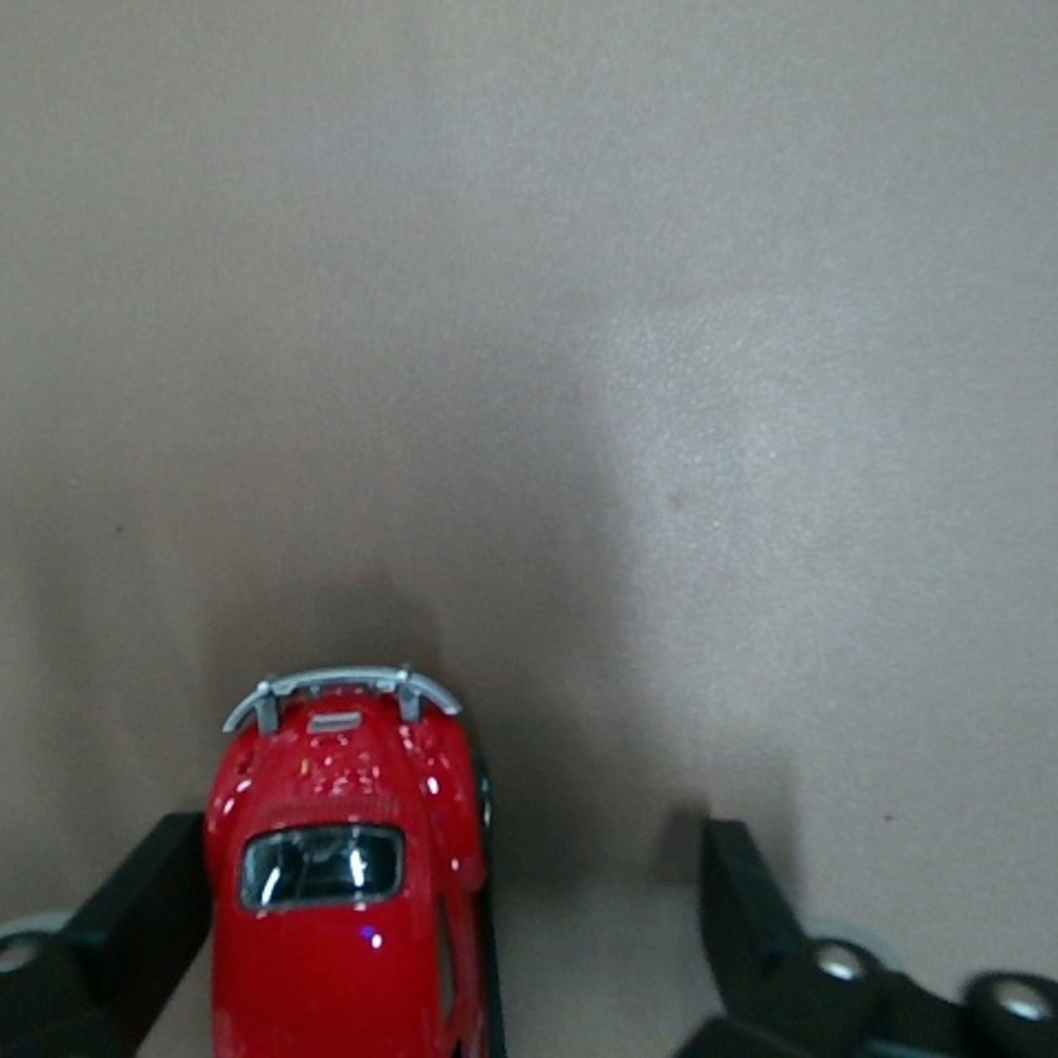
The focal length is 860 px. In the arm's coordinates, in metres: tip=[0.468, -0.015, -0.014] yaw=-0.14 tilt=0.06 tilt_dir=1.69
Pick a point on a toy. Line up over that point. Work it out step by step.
Toy: at (344, 884)
Going straight down, the gripper lands at: (465, 842)
Gap right in the picture ≈ -0.013 m
Gap up in the picture ≈ 0.013 m, ignoring height (the point only appears below the landing spot because of the viewpoint)
Picture right, in the arm's axes = (cos(yaw), sin(yaw)) = (cos(-0.14), sin(-0.14)) = (0.990, -0.140)
Picture up, in the arm's axes = (-sin(yaw), cos(yaw)) = (0.140, 0.990)
Move = gap right × picture right + gap up × picture up = -0.013 × (0.990, -0.140) + 0.013 × (0.140, 0.990) = (-0.011, 0.015) m
Goal = tip + move = (0.468, -0.015) + (-0.011, 0.015) = (0.457, 0.000) m
Length of the move = √((-0.011)² + 0.015²) = 0.019 m
Lined up before moving (within 0.02 m)? 0.019 < 0.02, so yes
